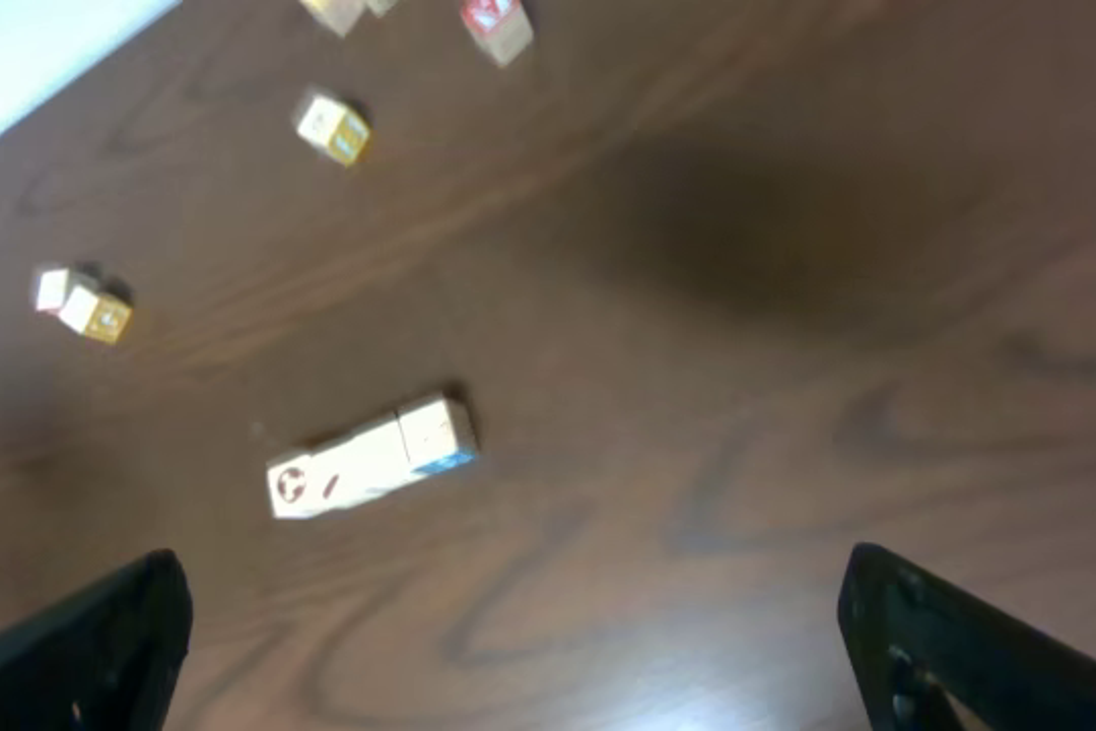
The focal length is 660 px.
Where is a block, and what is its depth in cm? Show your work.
Pixel: (333, 130)
Opposite edges: (303, 108), (362, 147)
Span in the image = sqrt((362 - 303)^2 + (147 - 108)^2) = 71 px
Physical span: about 4.4 cm
Distance from the camera = focal length * physical span / span in the image = 660 * 4.4 / 71 = 40.9 cm
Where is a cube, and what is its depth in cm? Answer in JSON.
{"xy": [94, 313], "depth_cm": 47.2}
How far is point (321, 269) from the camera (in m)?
0.44
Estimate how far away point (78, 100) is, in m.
0.58
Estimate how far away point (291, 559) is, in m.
0.40
